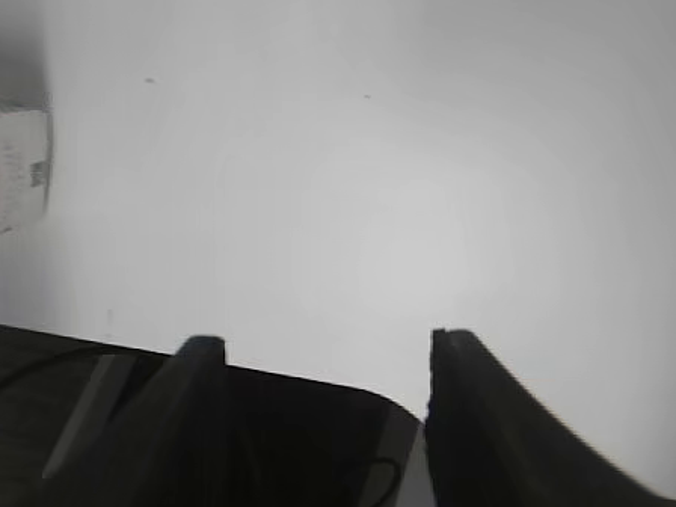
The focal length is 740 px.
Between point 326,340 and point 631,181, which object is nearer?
point 631,181

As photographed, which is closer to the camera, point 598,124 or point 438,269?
point 598,124

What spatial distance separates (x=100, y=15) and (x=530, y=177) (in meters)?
0.191

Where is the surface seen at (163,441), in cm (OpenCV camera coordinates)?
(-2.0, 2.2, 8.7)

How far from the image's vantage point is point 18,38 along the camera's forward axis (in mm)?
325

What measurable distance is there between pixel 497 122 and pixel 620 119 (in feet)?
0.147

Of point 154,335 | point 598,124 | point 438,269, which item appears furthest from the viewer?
point 154,335

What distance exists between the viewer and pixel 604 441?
321mm

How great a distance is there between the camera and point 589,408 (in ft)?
1.041

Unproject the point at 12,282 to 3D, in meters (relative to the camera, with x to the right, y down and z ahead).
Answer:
(-0.161, 0.014, 0.368)

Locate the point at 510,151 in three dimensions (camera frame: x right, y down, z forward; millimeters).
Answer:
(67, -40, 289)

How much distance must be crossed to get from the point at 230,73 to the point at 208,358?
220mm

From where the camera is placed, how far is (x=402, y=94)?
29.1 centimetres

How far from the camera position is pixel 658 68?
0.266 m

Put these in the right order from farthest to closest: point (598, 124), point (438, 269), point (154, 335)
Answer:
point (154, 335), point (438, 269), point (598, 124)

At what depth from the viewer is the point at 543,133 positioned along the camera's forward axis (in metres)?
0.284

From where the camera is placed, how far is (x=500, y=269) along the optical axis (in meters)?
0.306

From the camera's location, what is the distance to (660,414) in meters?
0.310

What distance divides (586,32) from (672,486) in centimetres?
19.4

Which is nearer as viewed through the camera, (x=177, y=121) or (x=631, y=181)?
(x=631, y=181)

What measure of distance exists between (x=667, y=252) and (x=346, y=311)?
13.3 centimetres

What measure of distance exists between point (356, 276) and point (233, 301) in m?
0.061

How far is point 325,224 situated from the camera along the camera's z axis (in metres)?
0.318
